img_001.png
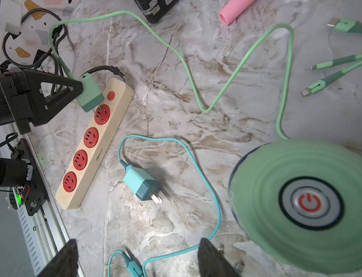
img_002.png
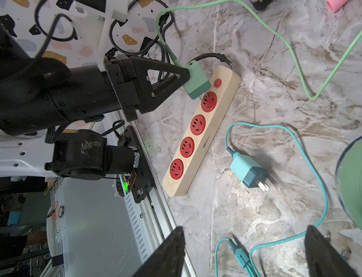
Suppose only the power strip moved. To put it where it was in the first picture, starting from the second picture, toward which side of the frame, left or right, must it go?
Left.
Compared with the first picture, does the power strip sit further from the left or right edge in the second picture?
Left.
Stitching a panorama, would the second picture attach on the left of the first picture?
Yes.
